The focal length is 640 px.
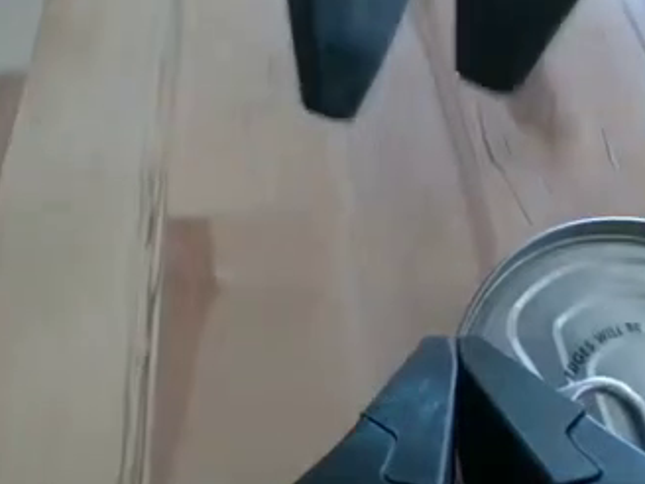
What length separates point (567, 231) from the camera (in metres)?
0.13

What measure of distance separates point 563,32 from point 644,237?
0.11 m

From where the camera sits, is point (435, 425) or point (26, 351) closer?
point (435, 425)

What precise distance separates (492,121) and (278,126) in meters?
0.07

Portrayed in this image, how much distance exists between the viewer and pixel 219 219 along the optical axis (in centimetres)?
17.5

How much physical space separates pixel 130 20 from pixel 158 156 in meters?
0.06

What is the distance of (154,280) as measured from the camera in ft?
0.54

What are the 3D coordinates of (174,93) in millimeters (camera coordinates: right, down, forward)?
(-44, -44, 199)

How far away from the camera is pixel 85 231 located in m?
0.17

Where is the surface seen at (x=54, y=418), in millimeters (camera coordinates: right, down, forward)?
(-58, 39, 147)

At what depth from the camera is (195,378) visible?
0.494ft

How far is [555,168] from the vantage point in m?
0.18

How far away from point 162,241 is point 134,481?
0.197 feet

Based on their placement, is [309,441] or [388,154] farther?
[388,154]

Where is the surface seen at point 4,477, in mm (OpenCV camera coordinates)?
(-65, 49, 140)

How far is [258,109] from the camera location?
0.20 meters

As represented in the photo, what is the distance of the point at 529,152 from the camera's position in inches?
7.36

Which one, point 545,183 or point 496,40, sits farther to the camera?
point 545,183

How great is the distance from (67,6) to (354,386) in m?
0.16

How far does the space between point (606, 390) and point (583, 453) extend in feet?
0.21

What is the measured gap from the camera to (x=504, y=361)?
91 mm

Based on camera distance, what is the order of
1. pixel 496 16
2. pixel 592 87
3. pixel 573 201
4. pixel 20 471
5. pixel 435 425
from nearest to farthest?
pixel 435 425, pixel 496 16, pixel 20 471, pixel 573 201, pixel 592 87

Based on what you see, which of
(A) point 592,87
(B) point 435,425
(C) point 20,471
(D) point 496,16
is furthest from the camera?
(A) point 592,87
